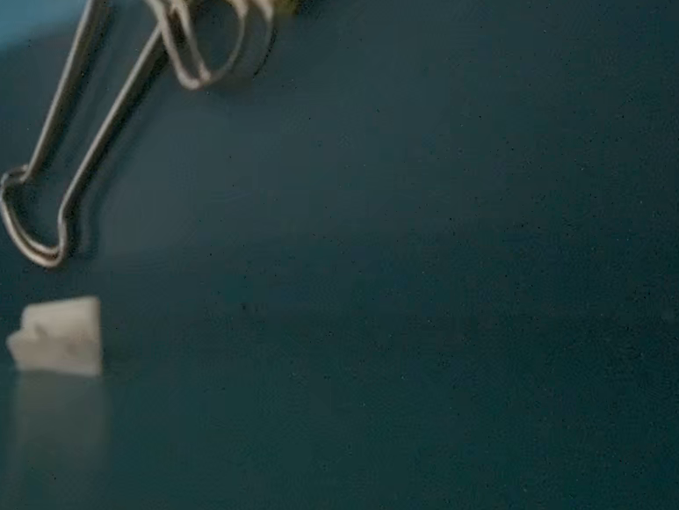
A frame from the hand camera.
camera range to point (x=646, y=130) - 0.07 meters
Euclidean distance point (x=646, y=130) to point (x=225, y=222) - 0.05 meters
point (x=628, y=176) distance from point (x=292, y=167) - 0.04 meters
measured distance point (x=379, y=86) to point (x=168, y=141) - 0.04 meters
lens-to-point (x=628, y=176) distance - 0.08 meters
